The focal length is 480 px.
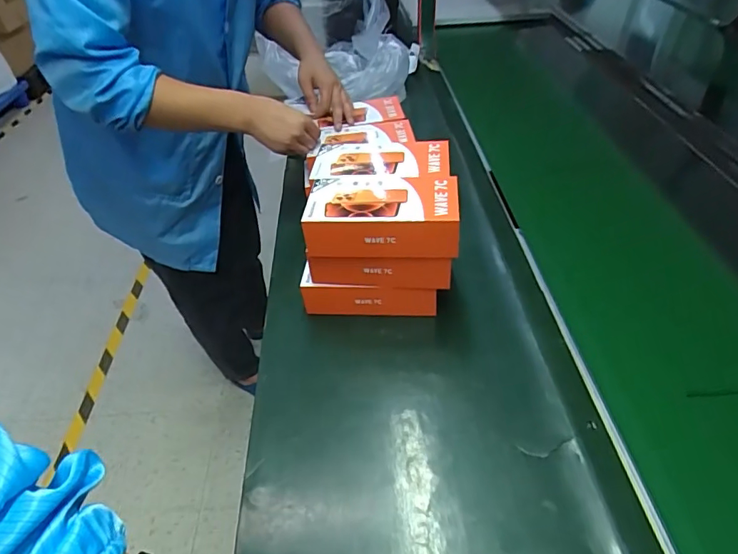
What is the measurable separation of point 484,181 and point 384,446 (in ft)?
1.917

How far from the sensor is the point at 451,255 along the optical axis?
568 mm

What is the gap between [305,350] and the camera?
646mm

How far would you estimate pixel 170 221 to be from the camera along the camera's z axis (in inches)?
39.58

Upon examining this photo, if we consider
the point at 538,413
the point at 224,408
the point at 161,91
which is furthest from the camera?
the point at 224,408

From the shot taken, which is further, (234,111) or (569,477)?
(234,111)

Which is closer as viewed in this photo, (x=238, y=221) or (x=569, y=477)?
(x=569, y=477)

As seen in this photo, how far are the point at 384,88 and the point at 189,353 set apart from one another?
1.062m

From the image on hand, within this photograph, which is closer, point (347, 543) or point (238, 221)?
point (347, 543)

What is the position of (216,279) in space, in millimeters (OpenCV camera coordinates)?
(-423, 7, 1334)

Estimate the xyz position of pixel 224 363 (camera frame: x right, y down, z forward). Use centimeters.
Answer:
(-42.8, 25.7, 142.6)

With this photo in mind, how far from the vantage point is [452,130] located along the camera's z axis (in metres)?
1.030

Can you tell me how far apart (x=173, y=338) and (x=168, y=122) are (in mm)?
1088

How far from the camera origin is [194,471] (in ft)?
4.251

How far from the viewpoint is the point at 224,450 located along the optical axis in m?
1.321

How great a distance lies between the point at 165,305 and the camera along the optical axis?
5.755 ft

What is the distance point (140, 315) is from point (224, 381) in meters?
0.507

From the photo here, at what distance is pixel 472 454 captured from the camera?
1.677ft

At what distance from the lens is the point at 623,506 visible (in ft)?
1.519

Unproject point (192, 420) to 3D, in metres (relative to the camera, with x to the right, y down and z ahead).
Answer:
(-0.526, 0.426, 1.432)

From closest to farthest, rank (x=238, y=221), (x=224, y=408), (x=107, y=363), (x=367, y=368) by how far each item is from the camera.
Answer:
(x=367, y=368)
(x=238, y=221)
(x=224, y=408)
(x=107, y=363)

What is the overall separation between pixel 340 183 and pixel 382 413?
0.282 meters

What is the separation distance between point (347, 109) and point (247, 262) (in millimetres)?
640
